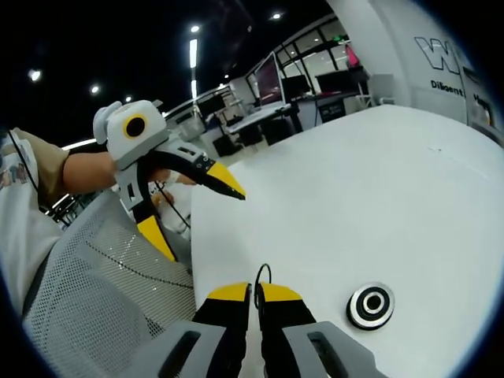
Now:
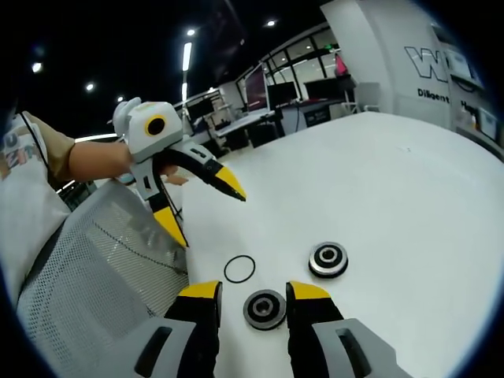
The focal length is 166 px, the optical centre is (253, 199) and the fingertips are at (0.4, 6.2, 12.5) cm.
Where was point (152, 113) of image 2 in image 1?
[130, 114]
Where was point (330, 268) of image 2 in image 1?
[374, 320]
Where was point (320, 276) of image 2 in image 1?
[361, 327]
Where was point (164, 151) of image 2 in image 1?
[150, 153]
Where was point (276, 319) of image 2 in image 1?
out of view
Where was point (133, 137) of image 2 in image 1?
[113, 142]
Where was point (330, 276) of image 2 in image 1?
[372, 329]
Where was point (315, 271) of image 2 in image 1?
[356, 323]
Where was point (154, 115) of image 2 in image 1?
[132, 115]
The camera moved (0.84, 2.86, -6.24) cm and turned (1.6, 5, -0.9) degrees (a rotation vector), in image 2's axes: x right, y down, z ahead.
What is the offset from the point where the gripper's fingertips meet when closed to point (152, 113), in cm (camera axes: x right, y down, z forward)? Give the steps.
Same point in image 1: (130, 114)
Lens distortion: too large to triangulate
Estimated depth ~ 14.5 cm
Right of the camera ~ -11.6 cm
Down from the camera ~ -9.8 cm
Offset = (right, down, depth) - fingertips = (-11.6, -9.8, 14.5) - (0.4, 6.2, 12.5) = (-12.0, -16.0, 2.0) cm
Between the fingers? no
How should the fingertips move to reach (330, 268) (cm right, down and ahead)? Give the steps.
Same point in image 1: (374, 320)
Lens distortion: too large to triangulate
Estimated depth ~ 14.4 cm
Right of the camera ~ 7.6 cm
Down from the camera ~ 6.8 cm
Offset = (right, down, depth) - fingertips = (7.6, 6.8, 14.4) - (0.4, 6.2, 12.5) = (7.2, 0.6, 1.9) cm
Between the fingers? no
